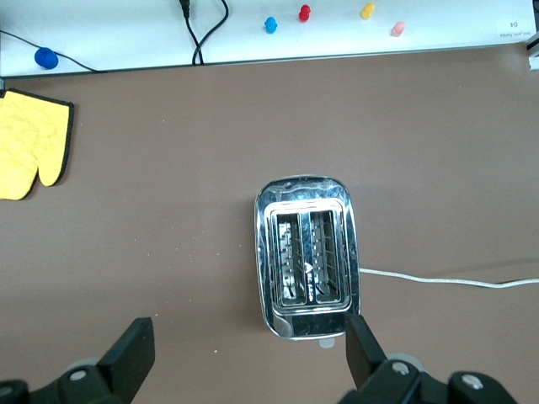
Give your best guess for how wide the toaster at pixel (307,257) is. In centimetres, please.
I'd estimate 15.4 centimetres.
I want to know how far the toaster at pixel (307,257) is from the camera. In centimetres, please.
That's 49.2 centimetres.
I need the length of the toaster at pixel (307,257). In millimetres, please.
It comes to about 245 millimetres.
